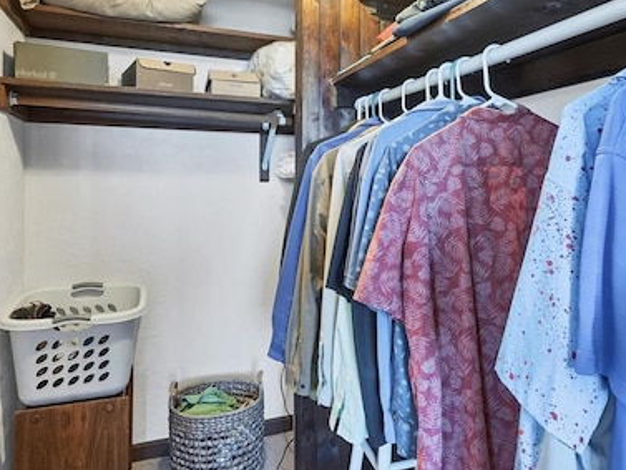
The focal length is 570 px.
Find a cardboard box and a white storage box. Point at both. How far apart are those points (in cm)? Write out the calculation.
Cardboard box: pixel (60, 63), depth ≈ 175.8 cm
White storage box: pixel (75, 342), depth ≈ 169.1 cm
Difference across the image ≈ 84.6 cm
Depth difference = 175.8 - 169.1 = 6.7 cm
Total distance = sqrt(difference across the image^2 + depth difference^2) = sqrt(84.6^2 + 6.7^2) = 84.9 cm
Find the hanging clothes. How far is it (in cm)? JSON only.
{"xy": [459, 293], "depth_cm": 96.5}
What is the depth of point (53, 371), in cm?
167.3
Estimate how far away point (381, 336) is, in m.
1.006
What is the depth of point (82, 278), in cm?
204.7
